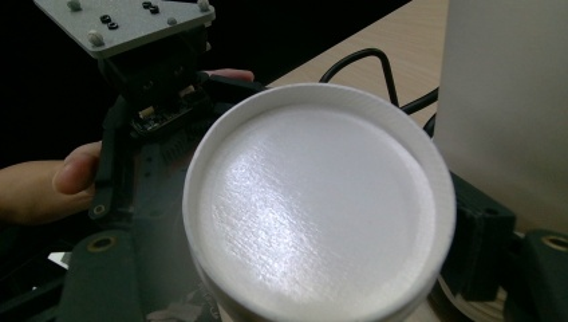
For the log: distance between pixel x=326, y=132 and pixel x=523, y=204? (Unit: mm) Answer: ~79 mm
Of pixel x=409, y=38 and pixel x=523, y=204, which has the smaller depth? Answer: pixel x=523, y=204
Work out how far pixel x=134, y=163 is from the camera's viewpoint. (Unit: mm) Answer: ~160 mm
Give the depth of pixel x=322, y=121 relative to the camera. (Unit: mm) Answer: ~90 mm
